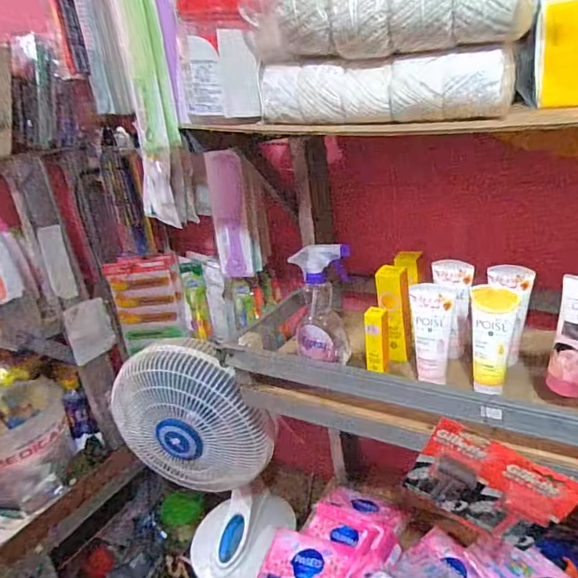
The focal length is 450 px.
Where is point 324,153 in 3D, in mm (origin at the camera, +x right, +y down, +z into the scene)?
(64, -240, 805)

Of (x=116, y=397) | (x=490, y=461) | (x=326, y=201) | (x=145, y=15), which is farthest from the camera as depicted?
(x=116, y=397)

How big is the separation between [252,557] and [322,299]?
2.410 feet

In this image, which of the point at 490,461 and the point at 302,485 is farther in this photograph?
the point at 302,485

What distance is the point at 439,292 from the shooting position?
1.882ft

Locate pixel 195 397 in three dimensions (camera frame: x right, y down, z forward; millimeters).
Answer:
(-176, 207, 875)

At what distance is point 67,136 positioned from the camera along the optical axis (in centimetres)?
108.4

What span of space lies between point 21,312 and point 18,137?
1.222 feet

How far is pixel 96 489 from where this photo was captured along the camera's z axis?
3.852ft

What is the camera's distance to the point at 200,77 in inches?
21.54

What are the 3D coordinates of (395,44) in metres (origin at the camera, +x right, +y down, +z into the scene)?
(0.105, -0.237, 0.437)

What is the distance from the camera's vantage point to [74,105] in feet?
3.58

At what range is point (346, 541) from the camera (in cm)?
84.4

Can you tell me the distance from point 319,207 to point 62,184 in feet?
2.08

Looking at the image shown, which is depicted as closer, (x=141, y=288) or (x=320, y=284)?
(x=320, y=284)

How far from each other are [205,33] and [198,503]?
1341mm

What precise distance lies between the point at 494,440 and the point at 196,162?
677 mm

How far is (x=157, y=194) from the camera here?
0.87 metres

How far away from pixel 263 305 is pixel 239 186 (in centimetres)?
26.1

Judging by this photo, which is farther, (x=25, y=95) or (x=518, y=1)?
(x=25, y=95)

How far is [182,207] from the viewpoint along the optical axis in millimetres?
848

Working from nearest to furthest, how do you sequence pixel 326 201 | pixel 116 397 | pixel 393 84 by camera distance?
pixel 393 84 < pixel 326 201 < pixel 116 397

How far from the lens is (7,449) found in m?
1.05
